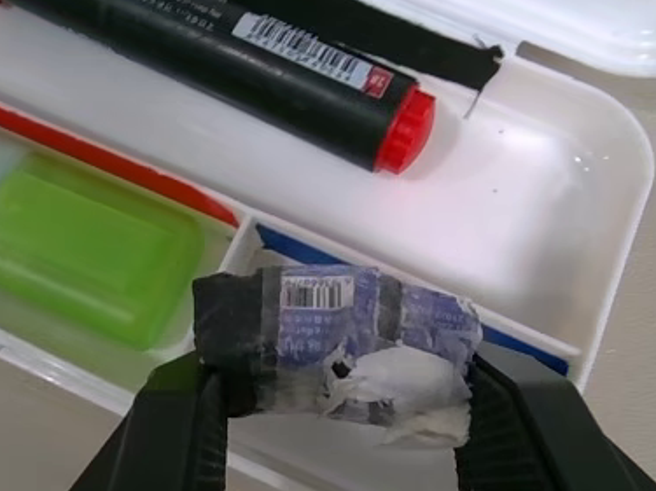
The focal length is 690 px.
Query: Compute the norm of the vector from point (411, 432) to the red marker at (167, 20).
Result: 86 mm.
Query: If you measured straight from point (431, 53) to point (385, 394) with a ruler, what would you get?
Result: 73 mm.
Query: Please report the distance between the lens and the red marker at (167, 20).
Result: 127 mm.
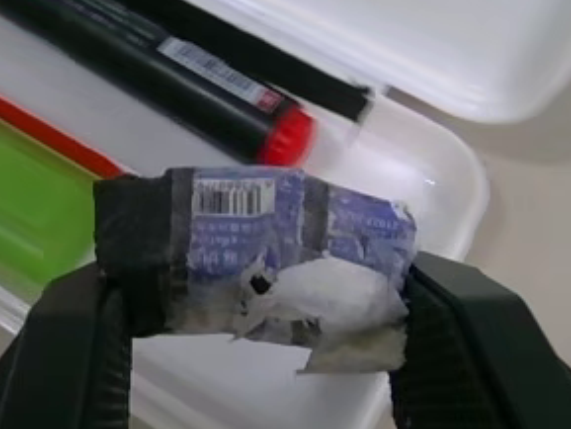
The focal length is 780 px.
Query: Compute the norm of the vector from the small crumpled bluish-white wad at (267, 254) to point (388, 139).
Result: 104 mm.
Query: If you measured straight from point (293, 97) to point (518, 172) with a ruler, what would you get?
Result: 56 mm.
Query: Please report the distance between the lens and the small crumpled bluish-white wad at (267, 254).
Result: 84 mm.
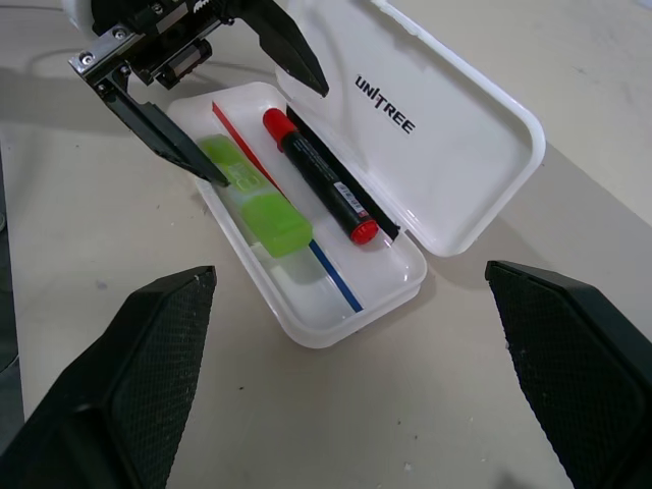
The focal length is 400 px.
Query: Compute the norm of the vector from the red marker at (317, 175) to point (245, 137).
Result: 68 mm.
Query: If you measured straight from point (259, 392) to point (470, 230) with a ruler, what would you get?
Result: 129 mm.
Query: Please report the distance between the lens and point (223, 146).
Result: 255 mm.
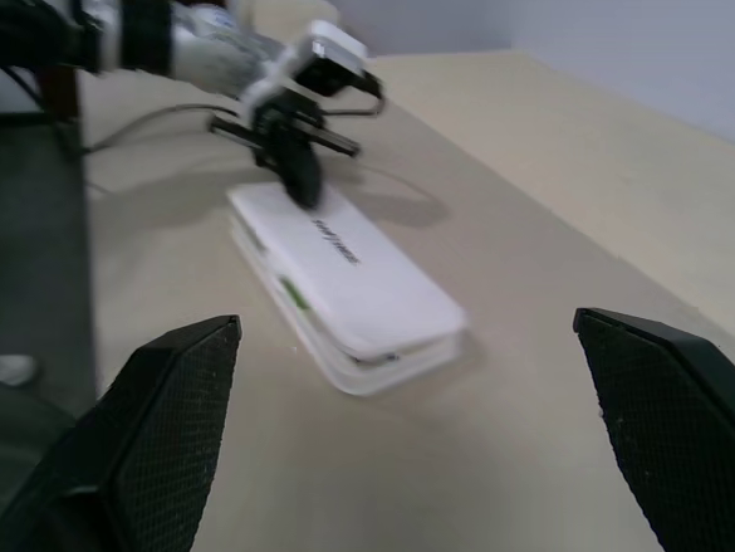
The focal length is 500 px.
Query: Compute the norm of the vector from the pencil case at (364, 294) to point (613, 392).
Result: 225 mm.
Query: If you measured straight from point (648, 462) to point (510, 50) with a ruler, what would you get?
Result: 970 mm.
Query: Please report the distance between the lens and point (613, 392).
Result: 87 mm.
